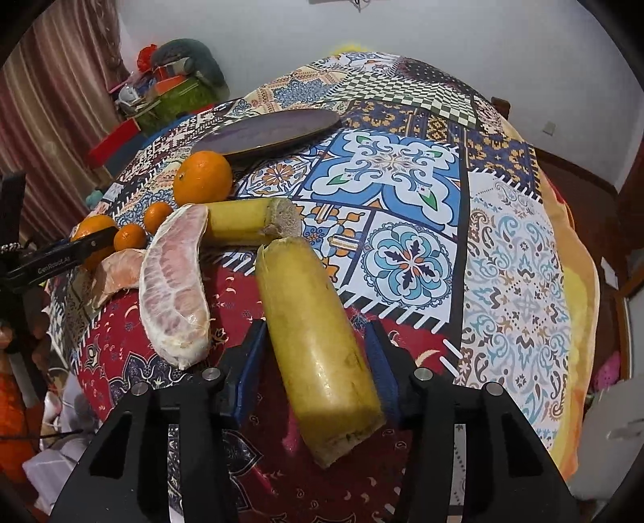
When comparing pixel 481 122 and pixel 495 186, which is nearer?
pixel 495 186

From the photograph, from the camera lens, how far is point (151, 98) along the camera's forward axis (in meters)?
1.033

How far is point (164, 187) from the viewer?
259 millimetres

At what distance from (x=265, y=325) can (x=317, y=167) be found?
0.515 ft

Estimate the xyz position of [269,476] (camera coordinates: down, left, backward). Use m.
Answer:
(0.095, 0.020, -0.082)

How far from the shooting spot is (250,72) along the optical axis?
120.8cm

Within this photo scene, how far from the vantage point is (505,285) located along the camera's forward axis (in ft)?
0.433

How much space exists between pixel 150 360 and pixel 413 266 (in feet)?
0.569

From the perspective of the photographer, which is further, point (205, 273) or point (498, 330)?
point (205, 273)

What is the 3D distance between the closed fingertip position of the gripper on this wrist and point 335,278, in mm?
35

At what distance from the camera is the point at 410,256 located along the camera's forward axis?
145 millimetres

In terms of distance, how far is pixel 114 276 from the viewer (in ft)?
0.532

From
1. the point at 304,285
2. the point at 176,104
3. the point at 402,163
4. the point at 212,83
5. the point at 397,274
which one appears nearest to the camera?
the point at 304,285

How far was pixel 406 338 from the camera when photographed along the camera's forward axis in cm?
11.8

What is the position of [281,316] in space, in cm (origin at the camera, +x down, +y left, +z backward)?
(2.2, 1.4, -10.8)

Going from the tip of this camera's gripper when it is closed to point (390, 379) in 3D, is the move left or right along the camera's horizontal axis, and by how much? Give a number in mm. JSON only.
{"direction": "right", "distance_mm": 25}

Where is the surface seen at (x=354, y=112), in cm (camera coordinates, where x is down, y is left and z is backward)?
(-20.3, -5.3, -27.9)

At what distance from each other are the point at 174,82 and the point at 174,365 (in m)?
1.738

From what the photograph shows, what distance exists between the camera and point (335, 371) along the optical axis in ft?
0.287

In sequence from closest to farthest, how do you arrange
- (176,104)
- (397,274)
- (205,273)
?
1. (397,274)
2. (205,273)
3. (176,104)

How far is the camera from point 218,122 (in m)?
0.366

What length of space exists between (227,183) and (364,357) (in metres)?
0.186

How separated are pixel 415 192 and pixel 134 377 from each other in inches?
9.28

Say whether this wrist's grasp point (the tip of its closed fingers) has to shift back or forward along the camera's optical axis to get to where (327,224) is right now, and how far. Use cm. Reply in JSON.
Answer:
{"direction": "forward", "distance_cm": 3.8}

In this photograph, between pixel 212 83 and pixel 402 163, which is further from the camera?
pixel 212 83

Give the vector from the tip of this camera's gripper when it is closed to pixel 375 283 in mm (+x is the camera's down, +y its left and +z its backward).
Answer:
(-27, -33, -9)
